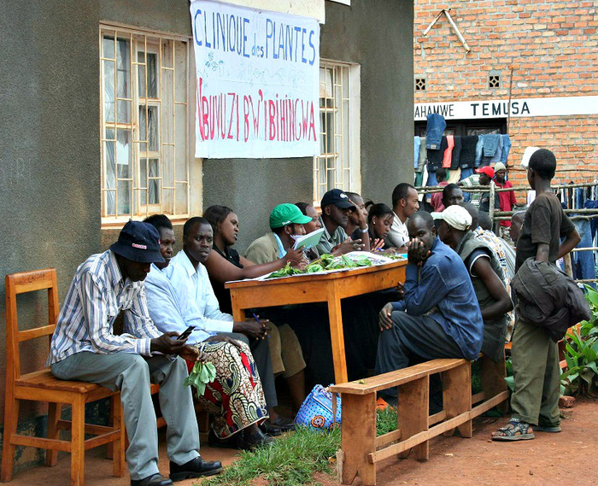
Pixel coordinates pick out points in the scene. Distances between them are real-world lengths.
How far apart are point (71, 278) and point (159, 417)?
1.13 meters

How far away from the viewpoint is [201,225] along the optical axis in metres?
6.19

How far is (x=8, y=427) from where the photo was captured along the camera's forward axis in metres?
5.31

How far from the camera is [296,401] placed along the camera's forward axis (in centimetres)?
682

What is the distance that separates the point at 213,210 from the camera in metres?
6.80

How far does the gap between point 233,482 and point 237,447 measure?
2.78 ft

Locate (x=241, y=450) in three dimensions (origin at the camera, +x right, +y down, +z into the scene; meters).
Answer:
(-0.38, 1.35, 5.79)

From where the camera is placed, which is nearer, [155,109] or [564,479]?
[564,479]

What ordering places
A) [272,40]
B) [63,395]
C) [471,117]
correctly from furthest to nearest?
[471,117], [272,40], [63,395]

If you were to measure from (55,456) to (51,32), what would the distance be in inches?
109

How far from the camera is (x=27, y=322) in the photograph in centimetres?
567

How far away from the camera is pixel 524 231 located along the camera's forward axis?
6523 mm

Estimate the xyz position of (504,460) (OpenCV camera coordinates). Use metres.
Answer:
(1.35, 1.43, 5.85)

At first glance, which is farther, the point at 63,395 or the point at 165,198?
the point at 165,198

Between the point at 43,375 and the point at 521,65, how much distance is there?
49.2 ft

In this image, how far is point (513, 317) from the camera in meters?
7.46

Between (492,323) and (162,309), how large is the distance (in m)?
2.58

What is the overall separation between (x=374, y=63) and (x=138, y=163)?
388 centimetres

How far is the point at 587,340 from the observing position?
8.24 m

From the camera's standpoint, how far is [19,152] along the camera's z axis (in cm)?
563

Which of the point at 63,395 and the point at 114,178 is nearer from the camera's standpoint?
the point at 63,395

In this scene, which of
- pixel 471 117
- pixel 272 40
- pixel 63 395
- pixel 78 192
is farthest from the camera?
pixel 471 117

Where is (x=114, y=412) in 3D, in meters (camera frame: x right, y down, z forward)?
(-1.14, 1.05, 5.50)
